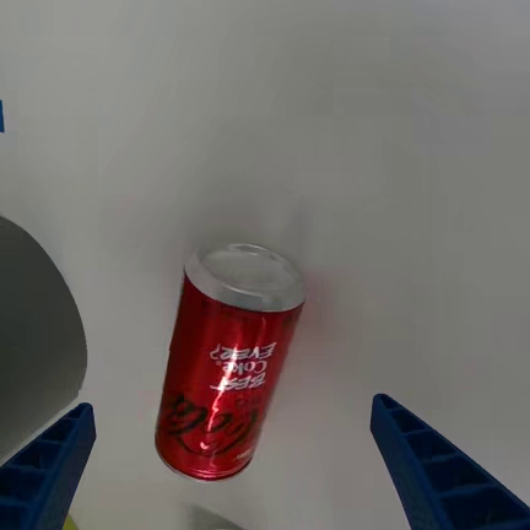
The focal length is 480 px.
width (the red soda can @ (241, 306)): 48 mm
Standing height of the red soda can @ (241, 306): 54 mm
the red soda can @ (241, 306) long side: 111 mm
